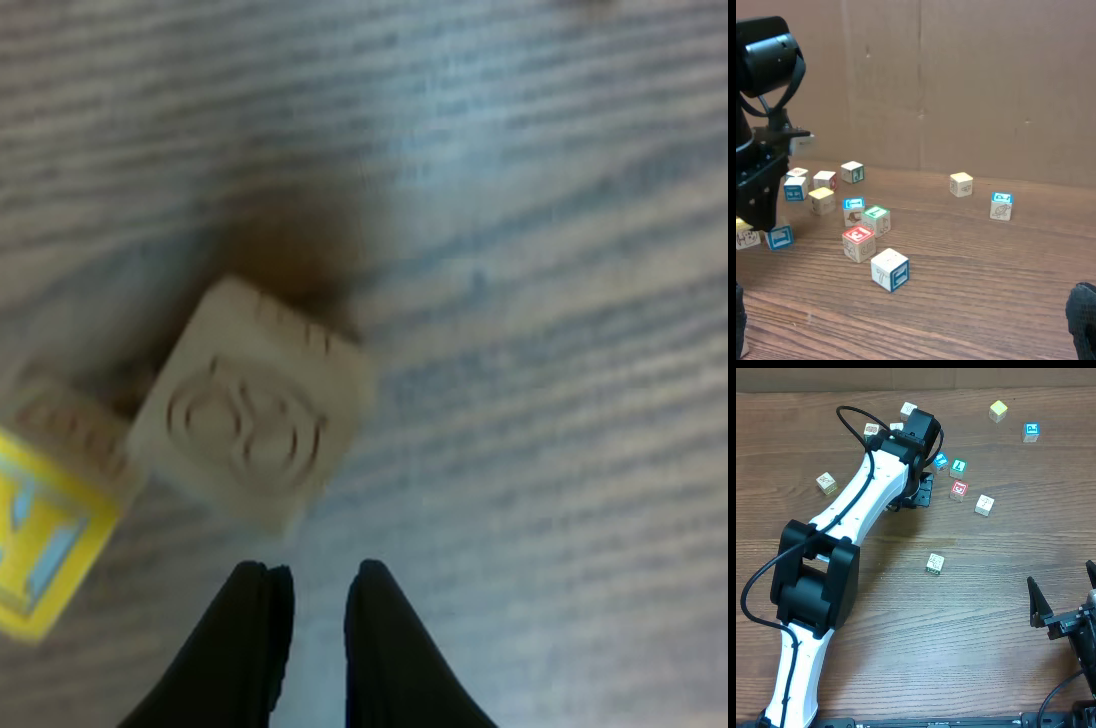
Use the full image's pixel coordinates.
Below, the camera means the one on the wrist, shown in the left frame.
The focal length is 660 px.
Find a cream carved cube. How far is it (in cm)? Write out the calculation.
Pixel: (255, 407)
Edge pixels: (170, 360), (341, 459)
Size in pixels = sqrt((341 - 170)^2 + (459 - 360)^2) = 198 px
True size: about 3.0 cm
Depth = focal length * true size / size in pixels = 660 * 3.0 / 198 = 10.0 cm
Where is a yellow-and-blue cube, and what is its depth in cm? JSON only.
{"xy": [7, 525], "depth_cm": 10.5}
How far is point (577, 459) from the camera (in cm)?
13.1
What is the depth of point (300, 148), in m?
0.12
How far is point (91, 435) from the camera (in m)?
0.12
